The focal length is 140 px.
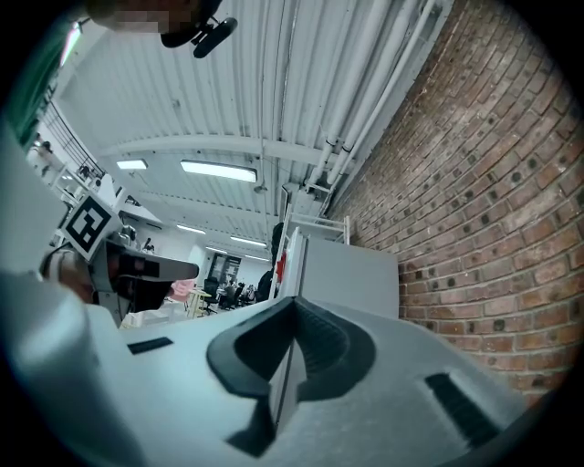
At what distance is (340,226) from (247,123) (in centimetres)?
164.9

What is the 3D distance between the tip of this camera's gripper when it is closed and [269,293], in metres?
0.949

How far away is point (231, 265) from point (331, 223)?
4.060 metres

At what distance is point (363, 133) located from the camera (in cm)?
93.2

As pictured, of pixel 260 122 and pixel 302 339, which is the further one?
pixel 260 122

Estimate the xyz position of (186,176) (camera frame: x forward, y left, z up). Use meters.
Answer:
(2.387, 2.275, 1.119)

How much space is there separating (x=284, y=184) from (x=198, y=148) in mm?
1396

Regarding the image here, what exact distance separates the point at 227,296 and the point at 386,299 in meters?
4.816

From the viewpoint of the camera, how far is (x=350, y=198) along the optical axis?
57.94 inches

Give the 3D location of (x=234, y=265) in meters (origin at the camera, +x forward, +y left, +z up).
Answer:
(4.319, 1.998, -1.238)

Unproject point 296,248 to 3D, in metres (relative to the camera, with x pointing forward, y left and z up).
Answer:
(0.539, -0.010, -0.077)

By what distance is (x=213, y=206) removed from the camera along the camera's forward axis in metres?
3.230

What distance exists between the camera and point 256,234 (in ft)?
13.687

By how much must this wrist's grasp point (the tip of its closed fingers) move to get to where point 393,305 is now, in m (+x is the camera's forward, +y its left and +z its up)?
(0.396, -0.466, -0.297)

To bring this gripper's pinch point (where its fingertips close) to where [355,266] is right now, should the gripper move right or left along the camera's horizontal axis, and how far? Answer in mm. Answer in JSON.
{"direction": "right", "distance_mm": 273}

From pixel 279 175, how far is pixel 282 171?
9.8cm

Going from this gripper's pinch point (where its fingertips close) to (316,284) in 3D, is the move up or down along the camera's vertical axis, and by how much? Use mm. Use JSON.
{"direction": "down", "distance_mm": 159}

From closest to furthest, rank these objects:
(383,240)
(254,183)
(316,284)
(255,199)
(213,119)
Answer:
(316,284) → (383,240) → (213,119) → (254,183) → (255,199)

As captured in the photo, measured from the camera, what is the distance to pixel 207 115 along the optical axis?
129.6 cm

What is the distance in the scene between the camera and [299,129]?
142.9 centimetres

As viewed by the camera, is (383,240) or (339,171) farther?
(339,171)

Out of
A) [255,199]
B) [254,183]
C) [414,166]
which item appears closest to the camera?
[414,166]

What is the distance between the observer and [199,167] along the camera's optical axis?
5.318 feet

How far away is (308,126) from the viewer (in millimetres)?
1363

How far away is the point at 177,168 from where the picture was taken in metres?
2.183

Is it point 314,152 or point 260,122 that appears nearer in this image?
point 260,122

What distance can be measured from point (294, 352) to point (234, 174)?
6.336 ft
